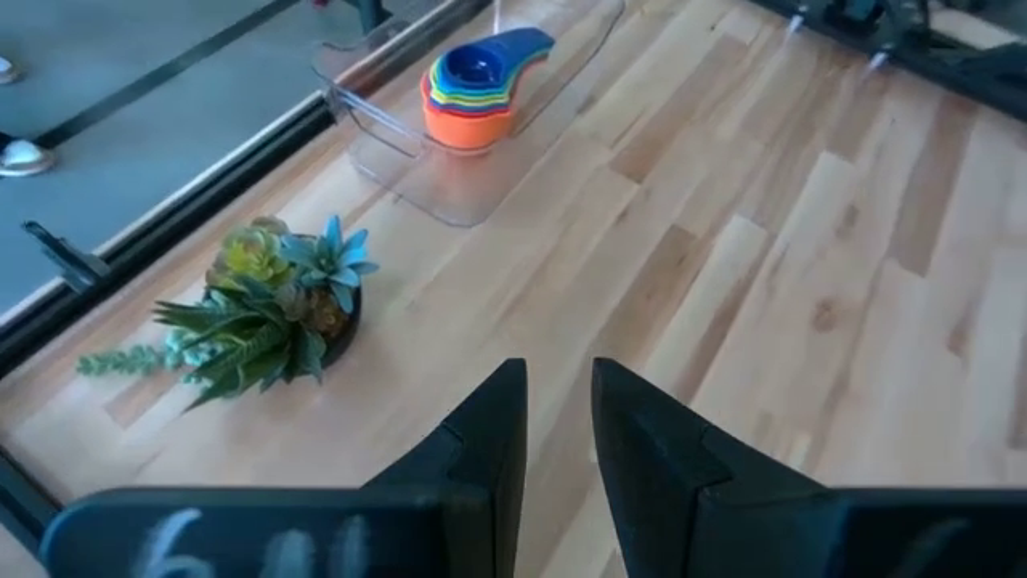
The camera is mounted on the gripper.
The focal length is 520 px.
[INFO] the table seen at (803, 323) distance to camera: 0.440 m
[INFO] the measuring cups physical width: 0.073 m
[INFO] line length the measuring cups seen at (469, 97) to the little spiky plant seen at (265, 313): 0.250 m
[INFO] the measuring cups real-world length: 0.114 m
[INFO] deeper of the little spiky plant and the measuring cups: The measuring cups
[INFO] camera range to the basket: 0.468 m
